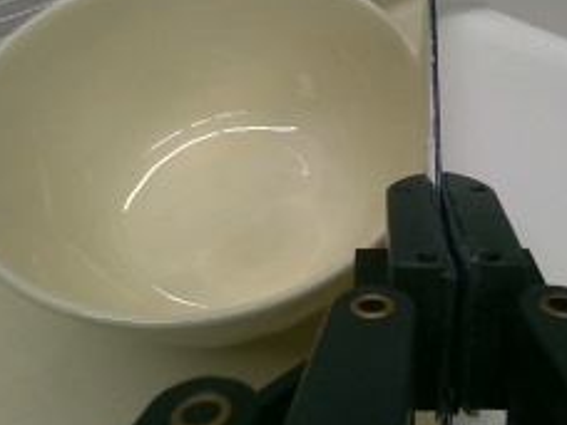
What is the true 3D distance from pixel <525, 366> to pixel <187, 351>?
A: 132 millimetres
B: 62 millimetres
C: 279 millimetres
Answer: A
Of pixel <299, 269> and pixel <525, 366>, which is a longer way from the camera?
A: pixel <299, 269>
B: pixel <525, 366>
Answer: A
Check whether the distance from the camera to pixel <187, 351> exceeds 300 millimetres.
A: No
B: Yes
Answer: A
